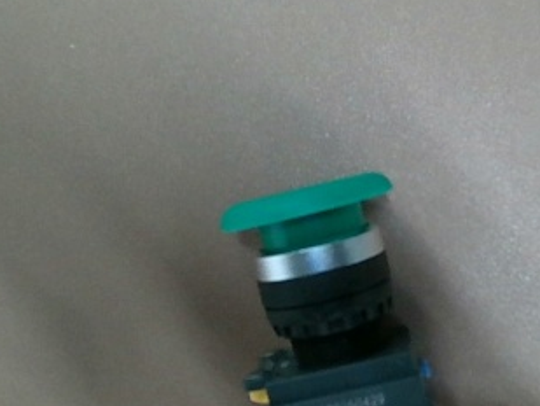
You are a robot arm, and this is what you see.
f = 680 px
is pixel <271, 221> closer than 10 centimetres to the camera Nope.
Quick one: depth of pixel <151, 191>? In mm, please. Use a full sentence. From the lens, pixel <151, 191> is about 174 millimetres away.
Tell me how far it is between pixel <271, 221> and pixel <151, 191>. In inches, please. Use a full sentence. Measured in 3D, the distance from pixel <271, 221> to pixel <151, 191> is 2 inches.
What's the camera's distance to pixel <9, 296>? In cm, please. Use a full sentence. The estimated depth of pixel <9, 296> from the camera is 18 centimetres.
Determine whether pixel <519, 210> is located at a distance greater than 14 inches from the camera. Nope.
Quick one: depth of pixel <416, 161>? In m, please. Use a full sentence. From the lens, pixel <416, 161> is about 0.16 metres away.
